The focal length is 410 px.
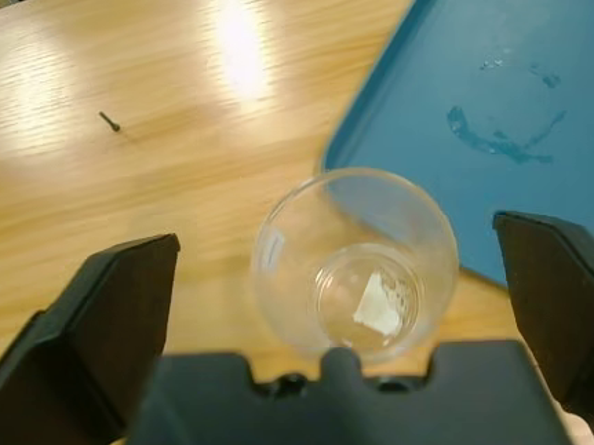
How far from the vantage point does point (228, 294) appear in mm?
237

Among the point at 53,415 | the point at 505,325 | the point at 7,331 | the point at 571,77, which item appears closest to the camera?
the point at 53,415

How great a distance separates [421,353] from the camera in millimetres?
198

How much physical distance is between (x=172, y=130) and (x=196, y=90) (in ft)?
0.108

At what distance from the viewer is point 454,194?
22.3 cm

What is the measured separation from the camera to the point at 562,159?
8.46 inches

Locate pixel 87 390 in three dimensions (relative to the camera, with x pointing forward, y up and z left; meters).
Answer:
(0.079, -0.032, 0.040)

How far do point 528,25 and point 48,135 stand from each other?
12.97 inches

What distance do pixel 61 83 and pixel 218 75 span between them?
0.125 meters

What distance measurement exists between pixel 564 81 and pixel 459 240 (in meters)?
0.115

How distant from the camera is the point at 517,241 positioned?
0.334ft

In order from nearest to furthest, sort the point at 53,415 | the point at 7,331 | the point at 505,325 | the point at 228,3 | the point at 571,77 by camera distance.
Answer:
1. the point at 53,415
2. the point at 505,325
3. the point at 571,77
4. the point at 7,331
5. the point at 228,3

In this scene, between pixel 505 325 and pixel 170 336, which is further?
pixel 170 336

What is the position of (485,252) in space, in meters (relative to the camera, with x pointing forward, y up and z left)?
(0.207, -0.016, -0.100)

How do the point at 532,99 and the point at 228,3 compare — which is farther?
the point at 228,3

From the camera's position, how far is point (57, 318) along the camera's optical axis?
0.078 m

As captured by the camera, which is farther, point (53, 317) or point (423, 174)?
point (423, 174)

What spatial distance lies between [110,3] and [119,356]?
0.347m

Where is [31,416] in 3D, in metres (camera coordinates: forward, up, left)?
(0.069, -0.032, 0.044)

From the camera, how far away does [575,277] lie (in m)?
0.077

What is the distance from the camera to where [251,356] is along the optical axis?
22.0 cm

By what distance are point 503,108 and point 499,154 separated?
0.031m

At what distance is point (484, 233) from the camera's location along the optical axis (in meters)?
0.211
